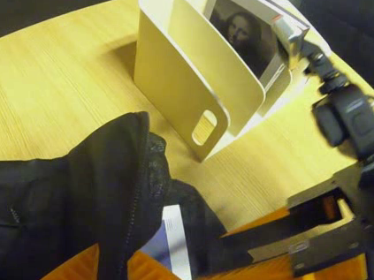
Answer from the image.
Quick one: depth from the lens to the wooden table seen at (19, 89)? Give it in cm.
From where the picture was taken, the wooden table seen at (19, 89) is about 40.1 cm away.
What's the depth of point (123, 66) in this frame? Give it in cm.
Point (123, 66) appears at a camera distance of 48.1 cm.
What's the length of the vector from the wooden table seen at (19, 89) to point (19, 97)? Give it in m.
From the wooden table seen at (19, 89) to point (19, 97) it is 0.019 m.
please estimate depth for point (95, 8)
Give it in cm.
The estimated depth of point (95, 8) from the camera is 53.1 cm.
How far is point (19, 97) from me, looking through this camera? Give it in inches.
In this image, the depth of point (19, 97) is roughly 15.5 in.
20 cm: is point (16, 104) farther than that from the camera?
Yes.
